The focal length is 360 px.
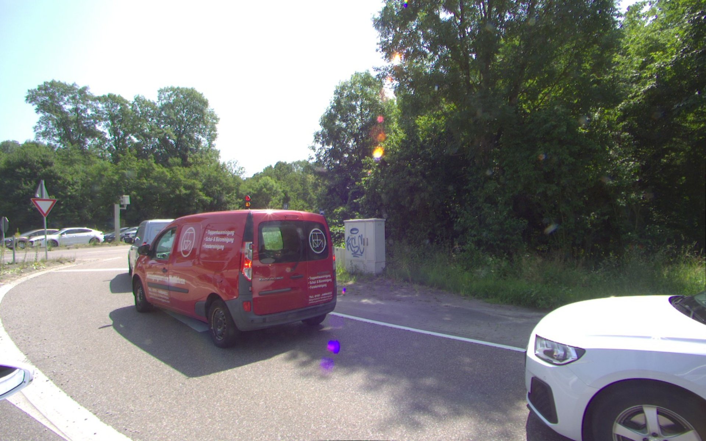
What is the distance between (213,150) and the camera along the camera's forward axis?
7143cm

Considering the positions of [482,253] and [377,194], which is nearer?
[482,253]

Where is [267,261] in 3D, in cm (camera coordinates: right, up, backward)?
(-108, -42, -458)

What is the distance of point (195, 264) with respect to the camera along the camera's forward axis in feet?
16.9

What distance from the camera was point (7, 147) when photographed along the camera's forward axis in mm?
13315

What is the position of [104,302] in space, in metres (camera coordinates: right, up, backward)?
(-5.21, -1.51, -7.57)

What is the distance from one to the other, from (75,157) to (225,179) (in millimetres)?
19606

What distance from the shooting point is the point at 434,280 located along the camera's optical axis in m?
9.12

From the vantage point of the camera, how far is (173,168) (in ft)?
172

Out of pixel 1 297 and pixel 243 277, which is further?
pixel 1 297

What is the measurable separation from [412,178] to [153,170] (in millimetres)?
48163

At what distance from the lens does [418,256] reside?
11.3 meters

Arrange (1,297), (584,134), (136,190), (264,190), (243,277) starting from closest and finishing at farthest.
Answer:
(243,277) < (1,297) < (584,134) < (136,190) < (264,190)

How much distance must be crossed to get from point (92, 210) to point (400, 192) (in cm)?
4867

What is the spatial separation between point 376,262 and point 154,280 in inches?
237

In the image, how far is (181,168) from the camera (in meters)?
53.3

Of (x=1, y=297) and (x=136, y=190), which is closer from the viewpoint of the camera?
(x=1, y=297)

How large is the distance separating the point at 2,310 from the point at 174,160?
169ft

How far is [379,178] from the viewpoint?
13.9 metres

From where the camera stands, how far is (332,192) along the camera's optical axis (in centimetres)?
1975

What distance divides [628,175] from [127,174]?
52.1 meters

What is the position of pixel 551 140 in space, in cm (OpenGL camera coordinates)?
(572, 241, -1045)

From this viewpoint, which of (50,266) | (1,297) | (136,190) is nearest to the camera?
(1,297)
